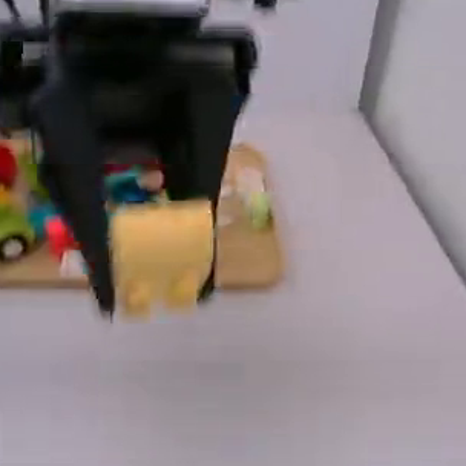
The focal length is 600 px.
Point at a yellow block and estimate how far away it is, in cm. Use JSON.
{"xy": [163, 244], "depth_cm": 19.6}
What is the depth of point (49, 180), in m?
0.23
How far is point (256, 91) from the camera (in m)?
0.89
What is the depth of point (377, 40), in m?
0.89
